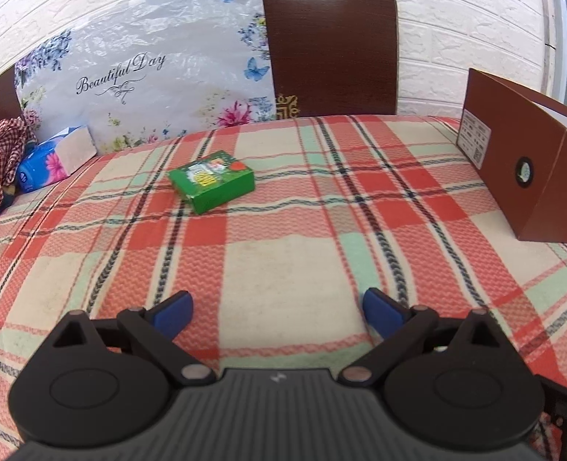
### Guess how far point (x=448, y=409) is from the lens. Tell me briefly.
4.2 cm.

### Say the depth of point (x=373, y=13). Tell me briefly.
30.0 cm.

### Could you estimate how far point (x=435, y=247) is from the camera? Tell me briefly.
About 17.1 cm from the camera.

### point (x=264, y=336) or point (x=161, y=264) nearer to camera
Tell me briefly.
Point (x=264, y=336), I think.

